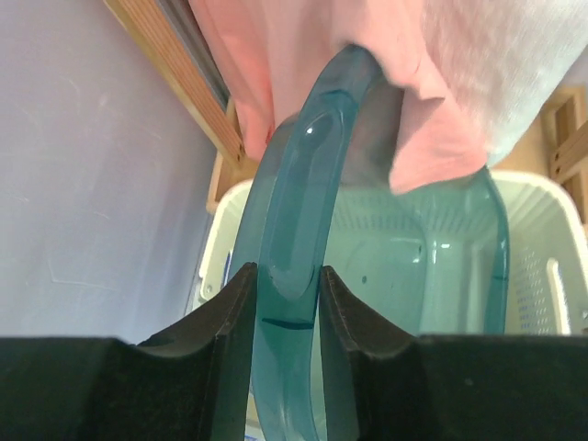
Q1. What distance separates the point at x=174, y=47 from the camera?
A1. 40.8 cm

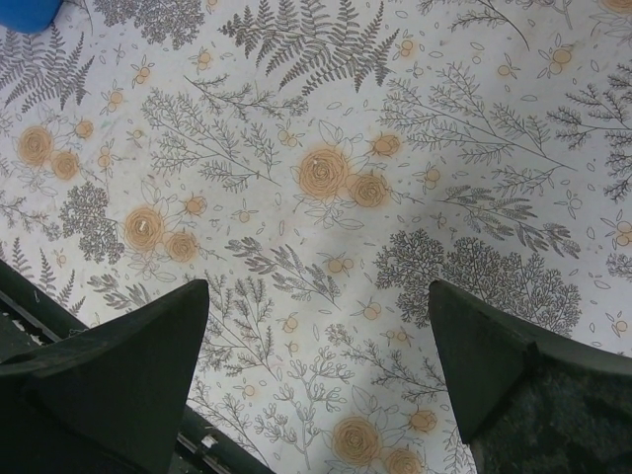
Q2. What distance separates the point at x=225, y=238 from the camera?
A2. 33.7 cm

